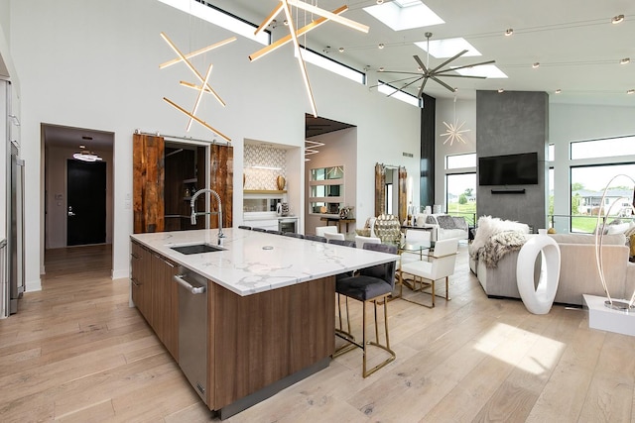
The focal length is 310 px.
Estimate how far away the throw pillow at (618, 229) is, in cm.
464.1
